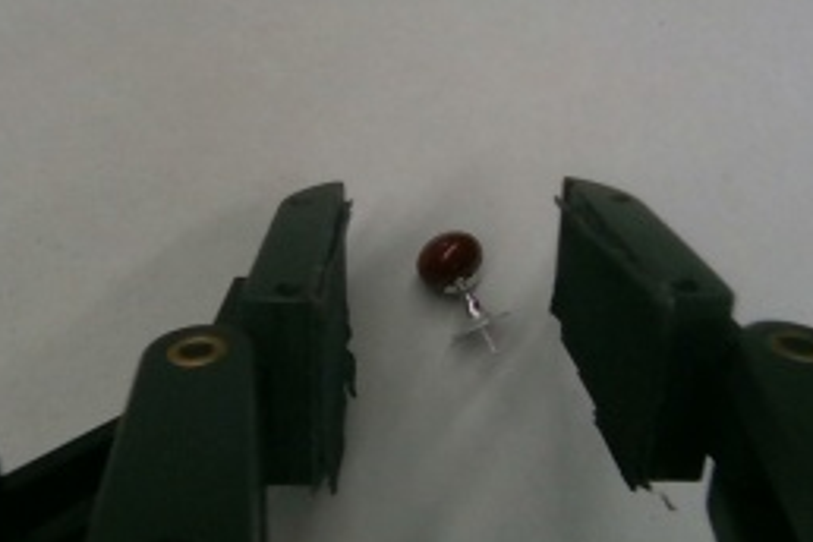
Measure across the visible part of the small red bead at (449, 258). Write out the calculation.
Real span ~ 1.1 cm
Edge pixels: (419, 272), (479, 245)
Apparent span = sqrt((479 - 419)**2 + (272 - 245)**2) = 66 px
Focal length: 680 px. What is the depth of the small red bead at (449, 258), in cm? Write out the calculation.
Distance = focal length * real span / apparent span = 680 * 1.1 / 66 = 11.3 cm
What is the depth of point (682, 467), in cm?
7.2
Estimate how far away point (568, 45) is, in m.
0.14
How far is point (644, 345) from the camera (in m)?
0.07
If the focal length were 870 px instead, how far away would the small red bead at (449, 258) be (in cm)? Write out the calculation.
Distance = focal length * real span / apparent span = 870 * 1.1 / 66 = 14.5 cm
